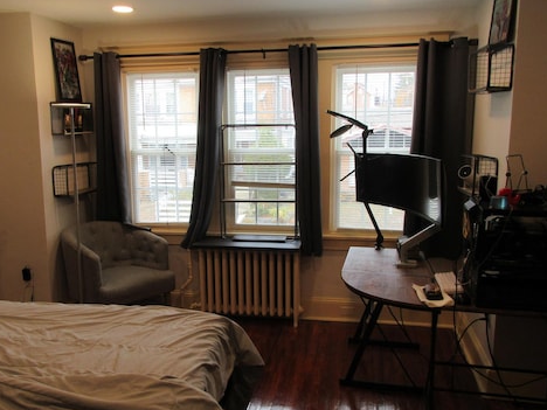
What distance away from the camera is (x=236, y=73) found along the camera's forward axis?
13.6 ft

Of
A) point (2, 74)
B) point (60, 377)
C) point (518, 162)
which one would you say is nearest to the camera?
point (60, 377)

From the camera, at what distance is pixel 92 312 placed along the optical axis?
242 cm

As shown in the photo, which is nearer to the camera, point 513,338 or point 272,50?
point 513,338

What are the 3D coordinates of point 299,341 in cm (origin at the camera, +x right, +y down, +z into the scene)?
(19, 98, 379)

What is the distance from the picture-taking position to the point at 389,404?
2.91 m

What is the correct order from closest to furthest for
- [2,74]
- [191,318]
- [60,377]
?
1. [60,377]
2. [191,318]
3. [2,74]

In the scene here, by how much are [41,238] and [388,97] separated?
109 inches

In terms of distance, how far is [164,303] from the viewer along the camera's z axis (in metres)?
4.19

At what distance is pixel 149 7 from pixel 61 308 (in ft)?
6.98

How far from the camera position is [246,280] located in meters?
4.11

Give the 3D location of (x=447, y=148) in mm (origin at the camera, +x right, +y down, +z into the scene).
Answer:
(1197, -386, 3759)

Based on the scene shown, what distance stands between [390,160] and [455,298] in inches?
45.4

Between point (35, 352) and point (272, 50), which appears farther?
point (272, 50)

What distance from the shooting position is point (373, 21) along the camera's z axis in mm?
3912

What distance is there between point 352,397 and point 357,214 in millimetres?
1547

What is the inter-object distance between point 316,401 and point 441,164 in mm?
1461

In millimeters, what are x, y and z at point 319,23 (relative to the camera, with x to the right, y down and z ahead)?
(336, -1333, 3981)

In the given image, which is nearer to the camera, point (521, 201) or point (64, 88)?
point (521, 201)

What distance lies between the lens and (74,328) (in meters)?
2.26

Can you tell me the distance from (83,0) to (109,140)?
1139 mm

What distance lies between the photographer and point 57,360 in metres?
1.93

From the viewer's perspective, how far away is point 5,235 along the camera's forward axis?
3.83 metres
